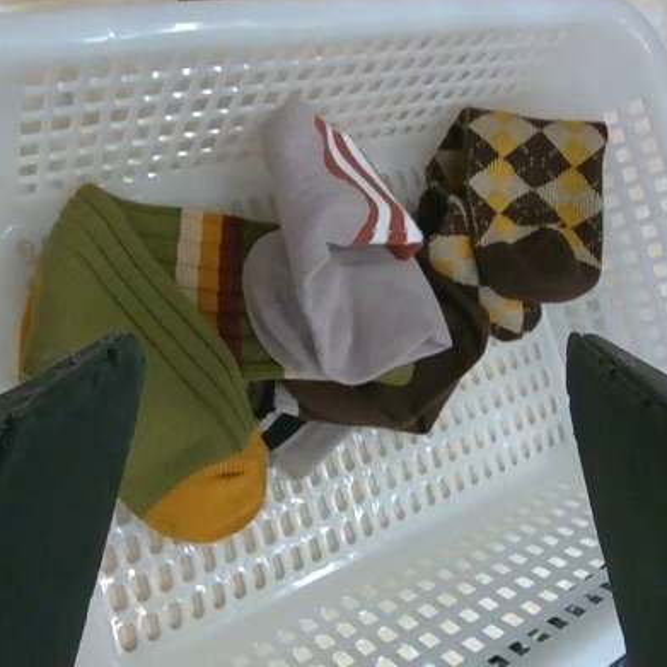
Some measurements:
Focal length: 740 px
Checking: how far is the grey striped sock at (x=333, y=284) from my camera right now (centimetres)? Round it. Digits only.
30

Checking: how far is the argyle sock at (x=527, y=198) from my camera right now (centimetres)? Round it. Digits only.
37

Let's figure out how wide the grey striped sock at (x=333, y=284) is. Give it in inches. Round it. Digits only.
3

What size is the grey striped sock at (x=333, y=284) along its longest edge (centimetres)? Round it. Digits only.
12

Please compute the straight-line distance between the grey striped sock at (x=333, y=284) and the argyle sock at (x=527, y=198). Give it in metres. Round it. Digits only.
0.13

